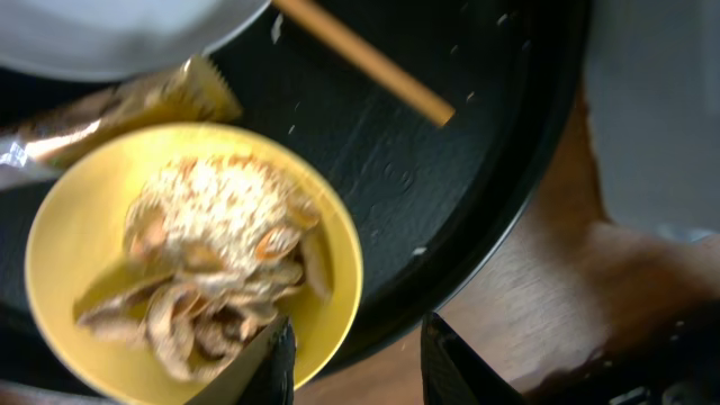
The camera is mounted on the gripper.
Straight-line distance from the fingertips of the gripper to the brown-gold wrapper at (183, 93): greater than 7 cm? Yes or no? -> Yes
Relative to the brown-gold wrapper at (183, 93), is the bowl at (73, 257) on the left or the right in the image? -> Left
As pictured, is the round tray at (433, 185) to the left or the right of the gripper fingers? -> Right
With a forward move of 20 cm, do the fingertips end up beyond where they'd be level with the round tray at (433, 185)? Yes or no? -> Yes
